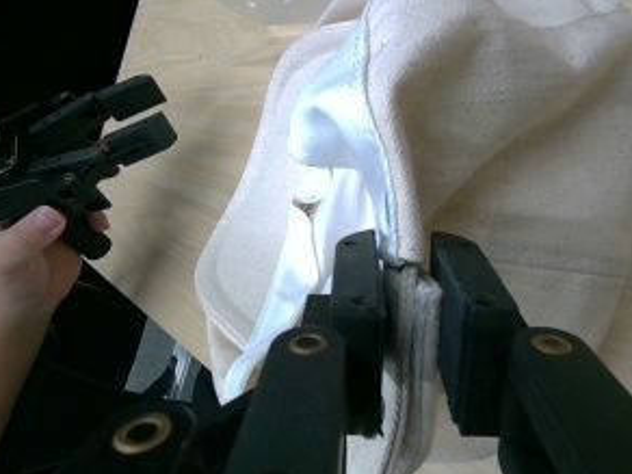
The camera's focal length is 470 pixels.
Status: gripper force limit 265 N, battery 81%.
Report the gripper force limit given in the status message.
The gripper force limit is 265 N.
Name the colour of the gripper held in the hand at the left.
Black
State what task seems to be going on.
Handling a fabric item with grippers
closer to camera: the spot at pixel (578, 141) or the spot seen at (511, 122)?
the spot seen at (511, 122)
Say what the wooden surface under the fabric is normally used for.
Supporting things placed on it
